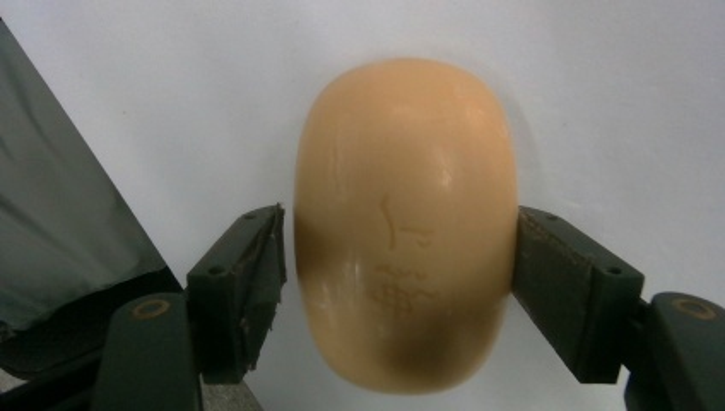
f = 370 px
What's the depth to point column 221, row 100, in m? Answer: Relative to the camera, point column 221, row 100 sits at a depth of 0.117 m.
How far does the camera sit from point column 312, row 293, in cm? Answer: Measured from the camera, point column 312, row 293 is 8.6 cm away.
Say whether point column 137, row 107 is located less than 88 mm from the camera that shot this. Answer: No.
